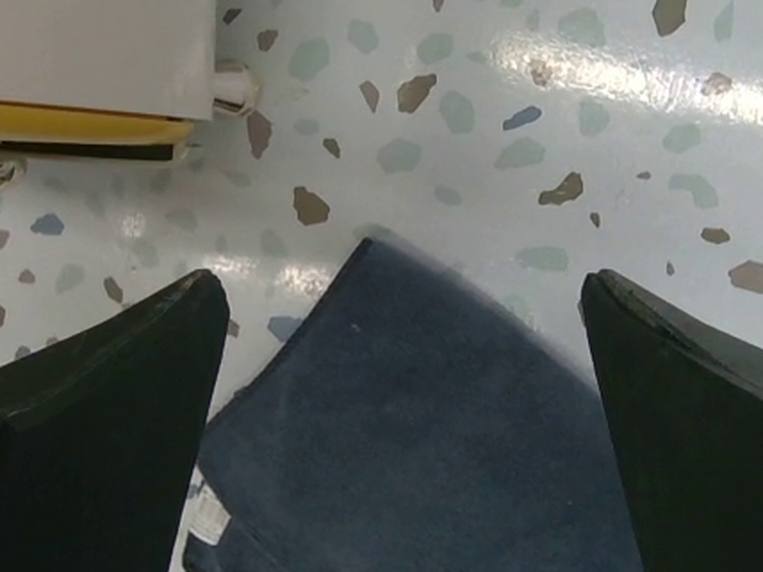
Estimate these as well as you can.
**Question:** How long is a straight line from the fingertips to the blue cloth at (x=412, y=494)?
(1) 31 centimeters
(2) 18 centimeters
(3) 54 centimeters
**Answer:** 2

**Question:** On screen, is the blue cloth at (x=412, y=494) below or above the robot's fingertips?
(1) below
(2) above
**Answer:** 1

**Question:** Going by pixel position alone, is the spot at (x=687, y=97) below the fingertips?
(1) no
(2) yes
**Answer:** 1

